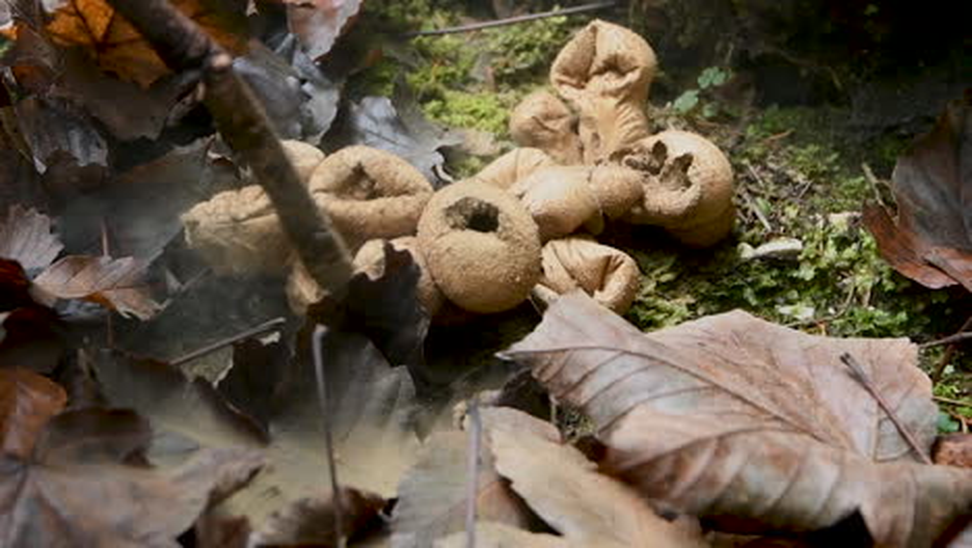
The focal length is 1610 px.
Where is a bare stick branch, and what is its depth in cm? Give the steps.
Pixel: (231, 341)
Endpoints: (171, 362), (285, 320)
Apparent size = sqrt((285 - 171)**2 + (362 - 320)**2) = 121 px
True size ~ 2.6 cm
Distance from the camera = focal length * true size / apparent size = 1610 * 2.6 / 121 = 34.6 cm
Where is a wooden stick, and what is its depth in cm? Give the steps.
Pixel: (883, 405)
Endpoints: (844, 353), (929, 463)
Apparent size = sqrt((929 - 844)**2 + (463 - 353)**2) = 139 px
True size ~ 2.9 cm
Distance from the camera = focal length * true size / apparent size = 1610 * 2.9 / 139 = 33.6 cm
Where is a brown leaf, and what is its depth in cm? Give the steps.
Pixel: (98, 285)
Endpoints: (40, 275), (158, 306)
Apparent size = sqrt((158 - 40)**2 + (306 - 275)**2) = 122 px
True size ~ 2.7 cm
Distance from the camera = focal length * true size / apparent size = 1610 * 2.7 / 122 = 35.6 cm
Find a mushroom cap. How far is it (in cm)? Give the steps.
Pixel: (480, 245)
Endpoints: (445, 187), (514, 306)
Apparent size = sqrt((514 - 445)**2 + (306 - 187)**2) = 138 px
True size ~ 3.2 cm
Distance from the camera = focal length * true size / apparent size = 1610 * 3.2 / 138 = 37.3 cm
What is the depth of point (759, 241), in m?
0.428
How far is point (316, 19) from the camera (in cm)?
45.3
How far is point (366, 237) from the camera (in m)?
0.387
